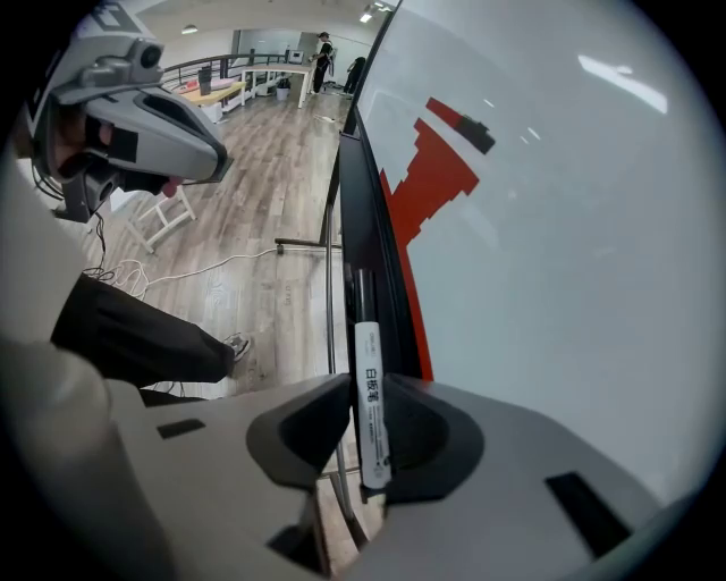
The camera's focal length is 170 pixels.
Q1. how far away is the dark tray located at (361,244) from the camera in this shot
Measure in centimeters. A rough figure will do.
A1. 14 cm.

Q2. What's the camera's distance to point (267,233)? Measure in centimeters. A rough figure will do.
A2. 98 cm.

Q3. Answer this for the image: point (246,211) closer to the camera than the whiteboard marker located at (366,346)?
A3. No.

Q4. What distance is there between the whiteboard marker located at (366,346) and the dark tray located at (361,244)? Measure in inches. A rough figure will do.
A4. 3 in.

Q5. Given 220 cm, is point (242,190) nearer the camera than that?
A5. Yes.

